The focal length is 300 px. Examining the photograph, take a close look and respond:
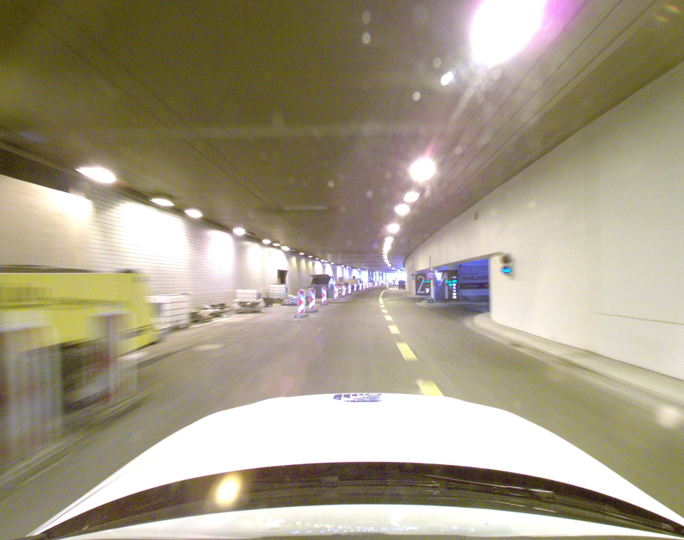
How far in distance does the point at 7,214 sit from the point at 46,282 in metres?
4.70

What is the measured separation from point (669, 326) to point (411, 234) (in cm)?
1506

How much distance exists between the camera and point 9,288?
10.7 feet

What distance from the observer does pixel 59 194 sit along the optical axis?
7.62m

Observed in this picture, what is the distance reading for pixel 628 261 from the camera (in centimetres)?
475

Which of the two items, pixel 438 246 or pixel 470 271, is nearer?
pixel 438 246

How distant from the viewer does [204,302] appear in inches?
544

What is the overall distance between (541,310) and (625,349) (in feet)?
7.84

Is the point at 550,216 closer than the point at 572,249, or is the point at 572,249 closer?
the point at 572,249

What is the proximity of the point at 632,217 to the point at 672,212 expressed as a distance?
607 mm

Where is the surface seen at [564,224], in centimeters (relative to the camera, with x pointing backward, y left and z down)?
(-630, -481, -97)

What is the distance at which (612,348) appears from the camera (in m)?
5.08

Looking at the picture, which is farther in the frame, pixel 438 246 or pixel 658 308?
pixel 438 246

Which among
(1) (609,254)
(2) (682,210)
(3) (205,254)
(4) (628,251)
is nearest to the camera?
(2) (682,210)

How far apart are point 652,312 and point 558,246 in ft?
8.10

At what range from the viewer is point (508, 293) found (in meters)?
8.84

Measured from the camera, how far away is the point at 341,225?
1565 cm

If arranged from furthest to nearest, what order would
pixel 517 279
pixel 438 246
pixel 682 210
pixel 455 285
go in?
pixel 455 285
pixel 438 246
pixel 517 279
pixel 682 210

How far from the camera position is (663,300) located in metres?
4.20

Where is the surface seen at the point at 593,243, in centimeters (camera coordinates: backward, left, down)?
(-552, -476, -50)

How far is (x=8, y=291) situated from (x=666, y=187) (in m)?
8.23

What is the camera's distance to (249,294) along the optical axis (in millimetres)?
16319

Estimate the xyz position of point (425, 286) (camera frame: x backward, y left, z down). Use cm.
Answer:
(-2871, -816, 163)
